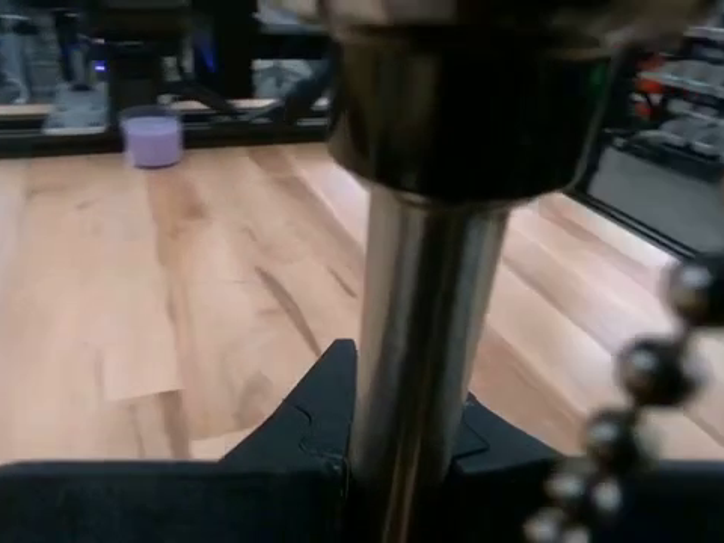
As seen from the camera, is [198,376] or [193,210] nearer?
[198,376]

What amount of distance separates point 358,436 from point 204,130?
0.435 meters

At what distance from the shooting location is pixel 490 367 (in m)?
0.251

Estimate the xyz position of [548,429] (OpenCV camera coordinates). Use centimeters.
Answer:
(8.2, 7.0, 22.1)

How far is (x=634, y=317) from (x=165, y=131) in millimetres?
365

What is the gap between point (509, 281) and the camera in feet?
1.046

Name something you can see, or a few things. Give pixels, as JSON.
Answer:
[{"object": "black socket", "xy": [472, 91]}, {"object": "bead pull chain", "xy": [646, 379]}]

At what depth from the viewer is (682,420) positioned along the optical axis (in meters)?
0.235

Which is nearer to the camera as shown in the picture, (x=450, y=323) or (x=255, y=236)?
(x=450, y=323)

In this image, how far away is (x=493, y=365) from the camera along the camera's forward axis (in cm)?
25.3

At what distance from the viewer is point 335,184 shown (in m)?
0.408

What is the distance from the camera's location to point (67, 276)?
0.268 metres

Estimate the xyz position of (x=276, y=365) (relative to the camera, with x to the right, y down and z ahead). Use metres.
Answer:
(-0.041, 0.045, 0.233)

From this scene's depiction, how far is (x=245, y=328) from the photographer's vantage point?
252mm

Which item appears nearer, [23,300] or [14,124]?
[23,300]

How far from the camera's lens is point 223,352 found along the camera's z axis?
236mm

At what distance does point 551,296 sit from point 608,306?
3.4cm

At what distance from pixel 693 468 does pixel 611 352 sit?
26.0 cm
